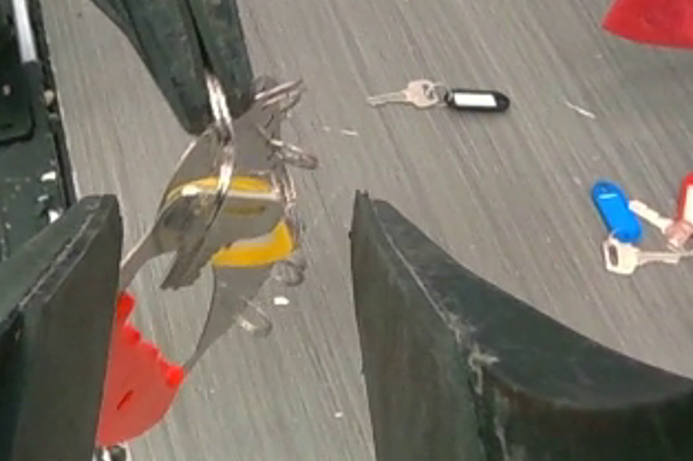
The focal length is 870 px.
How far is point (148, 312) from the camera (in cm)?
55.3
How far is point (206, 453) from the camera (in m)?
0.509
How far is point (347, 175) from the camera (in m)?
0.611
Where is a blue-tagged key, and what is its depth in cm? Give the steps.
Pixel: (614, 206)
Edges: (600, 181), (632, 244)
Apparent size = sqrt((632 - 600)^2 + (244 - 181)^2) = 71 px
Actual size: about 4.8 cm
Distance = focal length * actual size / apparent size = 870 * 4.8 / 71 = 58.8 cm
